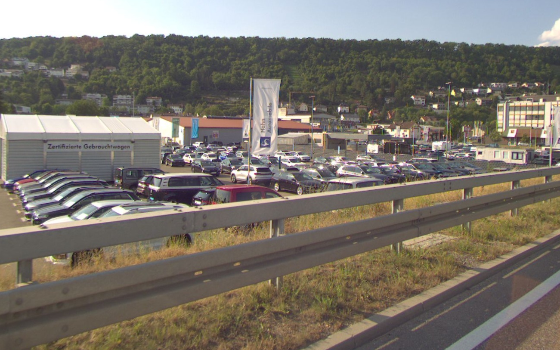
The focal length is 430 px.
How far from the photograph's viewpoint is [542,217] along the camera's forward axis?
7788 mm

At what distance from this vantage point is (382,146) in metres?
71.1

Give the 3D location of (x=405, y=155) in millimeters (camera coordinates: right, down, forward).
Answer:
(17628, -2816, 61816)

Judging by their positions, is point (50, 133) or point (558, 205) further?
point (50, 133)

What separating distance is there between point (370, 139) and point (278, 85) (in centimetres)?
5261

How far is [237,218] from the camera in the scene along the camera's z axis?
1763 centimetres

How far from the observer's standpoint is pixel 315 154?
249 ft

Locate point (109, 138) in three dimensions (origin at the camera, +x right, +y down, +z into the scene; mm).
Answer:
(-13750, -2835, 33573)

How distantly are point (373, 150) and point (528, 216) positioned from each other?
65018 mm

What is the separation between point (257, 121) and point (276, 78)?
249 cm

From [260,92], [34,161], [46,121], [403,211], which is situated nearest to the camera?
[403,211]

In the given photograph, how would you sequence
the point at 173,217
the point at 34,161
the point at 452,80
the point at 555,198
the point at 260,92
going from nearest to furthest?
the point at 555,198 → the point at 173,217 → the point at 260,92 → the point at 34,161 → the point at 452,80

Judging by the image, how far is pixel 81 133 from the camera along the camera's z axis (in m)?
32.2

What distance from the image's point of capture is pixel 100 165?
33.4 m

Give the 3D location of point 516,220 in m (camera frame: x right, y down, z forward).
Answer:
(4.01, 0.72, 7.67)

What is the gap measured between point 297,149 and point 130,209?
6730cm

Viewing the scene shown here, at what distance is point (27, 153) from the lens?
98.8ft

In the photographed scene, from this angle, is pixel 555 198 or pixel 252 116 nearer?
pixel 555 198

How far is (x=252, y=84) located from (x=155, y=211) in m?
11.6

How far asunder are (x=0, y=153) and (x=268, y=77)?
26.8m

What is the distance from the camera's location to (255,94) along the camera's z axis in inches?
910

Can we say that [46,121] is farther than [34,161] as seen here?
Yes

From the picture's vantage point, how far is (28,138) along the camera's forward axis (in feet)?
98.4
